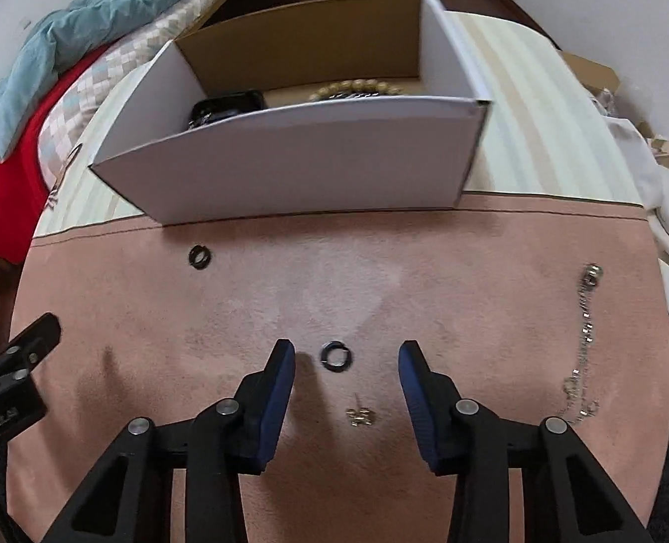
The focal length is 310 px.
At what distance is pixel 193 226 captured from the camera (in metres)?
0.172

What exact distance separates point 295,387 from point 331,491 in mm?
52

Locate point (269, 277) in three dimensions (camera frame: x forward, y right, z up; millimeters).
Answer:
(152, -33, -3)

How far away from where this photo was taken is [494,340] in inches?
4.85

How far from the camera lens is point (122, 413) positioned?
0.455 ft

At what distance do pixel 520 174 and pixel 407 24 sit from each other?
4.71 inches

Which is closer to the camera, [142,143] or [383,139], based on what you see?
[383,139]

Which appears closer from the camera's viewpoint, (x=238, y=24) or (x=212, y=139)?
(x=212, y=139)

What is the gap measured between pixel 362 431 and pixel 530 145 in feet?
0.626

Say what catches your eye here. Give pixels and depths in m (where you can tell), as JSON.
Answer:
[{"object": "silver chain", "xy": [584, 345]}, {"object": "white cardboard box", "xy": [299, 156], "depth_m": 0.117}, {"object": "small black ring", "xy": [337, 357]}, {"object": "pink cloth", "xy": [349, 290], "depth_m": 0.143}, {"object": "wooden bead bracelet", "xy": [356, 90]}]

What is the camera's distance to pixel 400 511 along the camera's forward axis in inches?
4.07

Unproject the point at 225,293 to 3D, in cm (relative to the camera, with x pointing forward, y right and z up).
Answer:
(15.3, -5.7, -1.2)

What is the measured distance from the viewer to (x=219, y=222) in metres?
0.169

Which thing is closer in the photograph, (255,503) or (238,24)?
(255,503)

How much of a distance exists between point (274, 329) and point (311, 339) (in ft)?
0.061

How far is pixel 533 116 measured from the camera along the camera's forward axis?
0.534ft

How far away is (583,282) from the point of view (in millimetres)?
122

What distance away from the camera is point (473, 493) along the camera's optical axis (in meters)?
0.046
